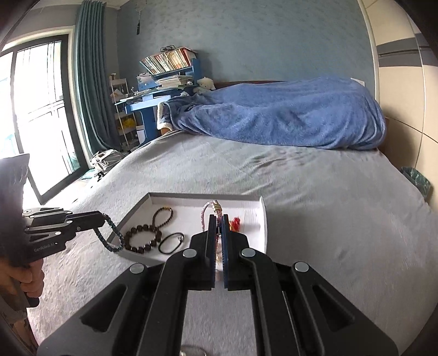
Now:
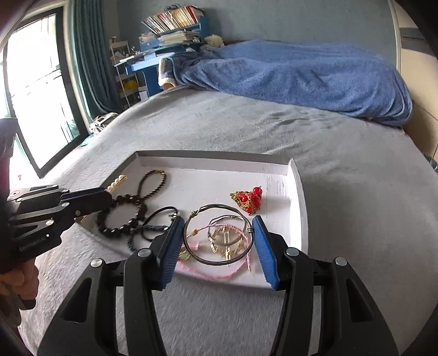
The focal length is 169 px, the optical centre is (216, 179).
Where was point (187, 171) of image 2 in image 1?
[188, 208]
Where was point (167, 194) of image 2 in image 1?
[175, 224]
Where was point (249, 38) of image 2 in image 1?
[236, 79]
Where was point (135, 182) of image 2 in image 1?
[149, 215]
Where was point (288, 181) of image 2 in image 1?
[259, 212]
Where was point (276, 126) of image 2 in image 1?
[256, 169]
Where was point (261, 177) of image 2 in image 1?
[241, 211]
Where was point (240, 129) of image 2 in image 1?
[227, 173]
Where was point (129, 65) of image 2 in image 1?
[128, 105]
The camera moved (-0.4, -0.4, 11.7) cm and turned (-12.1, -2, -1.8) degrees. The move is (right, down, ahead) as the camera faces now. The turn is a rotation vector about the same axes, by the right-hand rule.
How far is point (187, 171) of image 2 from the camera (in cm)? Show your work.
Same point in image 1: (188, 208)
Lens distortion: small
Corrected for the turn = (188, 208) rotated by (12.1, 2, 1.8) degrees = (194, 171)
Parallax in x = 194 - 187 = 7 px, too small to triangulate
Depth by eye: about 29.3 cm
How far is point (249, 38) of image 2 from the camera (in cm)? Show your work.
Same point in image 1: (236, 79)
Lens distortion: too large to triangulate
Depth by eye: about 109.4 cm
